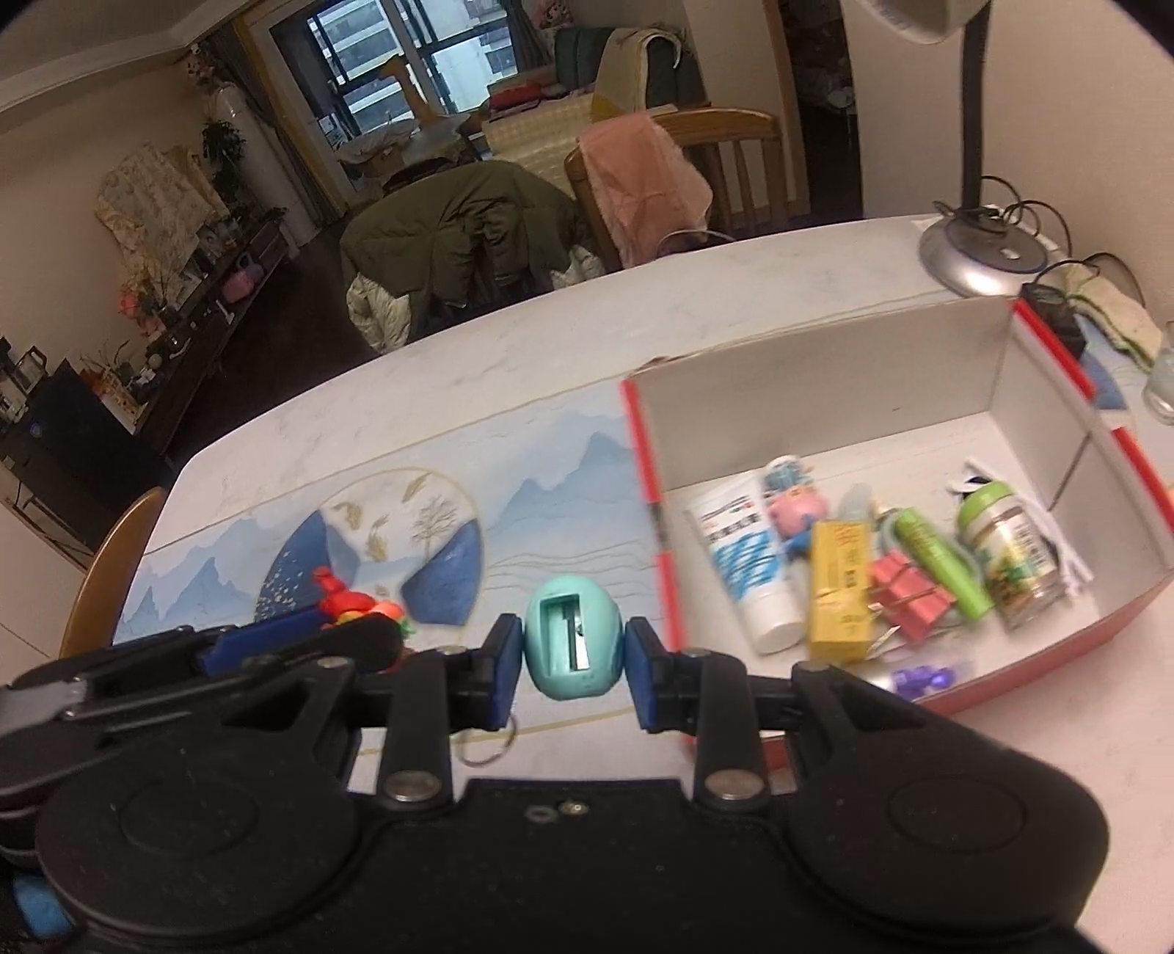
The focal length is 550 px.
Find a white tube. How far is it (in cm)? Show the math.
Location: (749, 566)
Endpoints: (721, 575), (781, 555)
Span in the image = √((781 - 721)² + (575 - 555)²) = 63 px
Real span ≈ 3.8 cm
Depth = focal length × real span / span in the image = 550 × 3.8 / 63 = 33.2 cm
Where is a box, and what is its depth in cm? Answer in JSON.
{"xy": [822, 353], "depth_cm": 30.6}
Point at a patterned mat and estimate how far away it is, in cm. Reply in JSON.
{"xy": [382, 544], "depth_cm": 45.5}
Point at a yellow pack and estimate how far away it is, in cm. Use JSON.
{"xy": [841, 588], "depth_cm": 25.8}
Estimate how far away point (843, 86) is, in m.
2.170
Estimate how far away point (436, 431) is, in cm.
52.3
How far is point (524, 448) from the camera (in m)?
0.470
